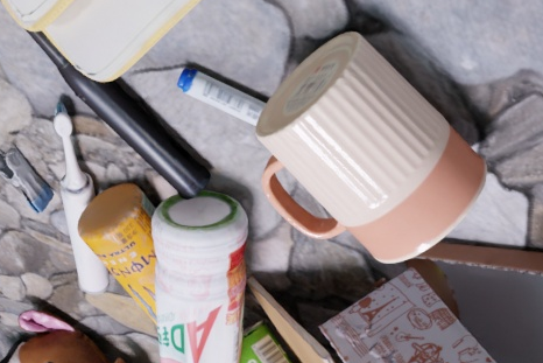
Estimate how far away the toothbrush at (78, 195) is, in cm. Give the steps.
Edges: (62, 98), (95, 293)
Physical span across the line of sight ≈ 15.4 cm
Span in the image = √((95 - 62)² + (293 - 98)²) = 198 px
Focal length ≈ 1070 px
Distance from the camera = focal length × physical span / span in the image = 1070 × 15.4 / 198 = 83.2 cm
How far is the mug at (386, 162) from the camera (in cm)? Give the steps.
Edges: (281, 83), (440, 241)
Physical span across the line of sight ≈ 12.8 cm
Span in the image = √((440 - 281)² + (241 - 83)²) = 224 px
Distance from the camera = focal length × physical span / span in the image = 1070 × 12.8 / 224 = 61.1 cm
